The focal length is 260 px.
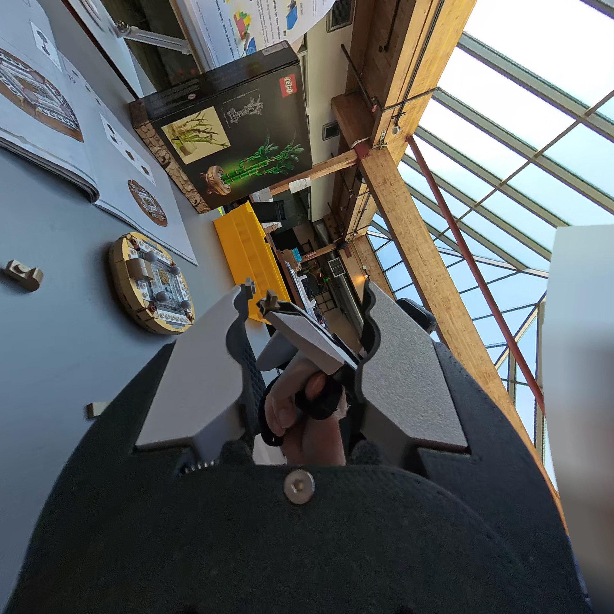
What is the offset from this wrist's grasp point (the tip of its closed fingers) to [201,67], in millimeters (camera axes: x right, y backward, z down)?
(-176, -280, -388)

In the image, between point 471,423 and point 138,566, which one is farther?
point 471,423

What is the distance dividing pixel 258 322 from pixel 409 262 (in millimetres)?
4445

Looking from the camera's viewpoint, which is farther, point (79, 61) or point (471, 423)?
point (79, 61)

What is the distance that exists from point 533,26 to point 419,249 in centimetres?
285.8

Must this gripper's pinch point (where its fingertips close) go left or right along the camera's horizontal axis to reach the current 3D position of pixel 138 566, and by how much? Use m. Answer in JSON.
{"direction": "left", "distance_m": 0.026}

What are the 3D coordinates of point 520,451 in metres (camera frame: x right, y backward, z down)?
(0.049, -0.059, 0.033)

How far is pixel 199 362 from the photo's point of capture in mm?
83

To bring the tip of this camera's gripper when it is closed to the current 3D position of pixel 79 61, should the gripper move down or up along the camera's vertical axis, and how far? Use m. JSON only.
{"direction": "up", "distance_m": 0.264}

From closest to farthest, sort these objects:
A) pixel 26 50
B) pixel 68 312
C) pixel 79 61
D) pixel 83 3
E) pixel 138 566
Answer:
pixel 138 566, pixel 68 312, pixel 26 50, pixel 79 61, pixel 83 3

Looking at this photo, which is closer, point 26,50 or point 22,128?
point 22,128

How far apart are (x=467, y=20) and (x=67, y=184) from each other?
199.29 inches

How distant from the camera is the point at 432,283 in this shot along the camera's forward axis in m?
4.538

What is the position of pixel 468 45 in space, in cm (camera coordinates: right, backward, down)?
(217.9, -348.0, -353.6)

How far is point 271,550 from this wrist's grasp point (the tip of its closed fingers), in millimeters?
123

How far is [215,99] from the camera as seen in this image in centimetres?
37.9

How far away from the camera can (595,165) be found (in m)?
3.684

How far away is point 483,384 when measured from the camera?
427.3 cm

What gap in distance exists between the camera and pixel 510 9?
304.1 cm

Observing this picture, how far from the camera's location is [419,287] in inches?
179.92

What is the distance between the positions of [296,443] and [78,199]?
0.881ft

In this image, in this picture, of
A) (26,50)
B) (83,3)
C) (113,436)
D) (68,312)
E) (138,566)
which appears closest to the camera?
(138,566)

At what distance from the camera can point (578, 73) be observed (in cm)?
308.2

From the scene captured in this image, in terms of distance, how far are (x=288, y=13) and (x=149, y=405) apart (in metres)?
0.673

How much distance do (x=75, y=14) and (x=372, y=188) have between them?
5128 millimetres

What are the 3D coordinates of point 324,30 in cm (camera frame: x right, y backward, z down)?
(26.6, -386.8, -415.1)

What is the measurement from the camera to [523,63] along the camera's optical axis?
335.9cm
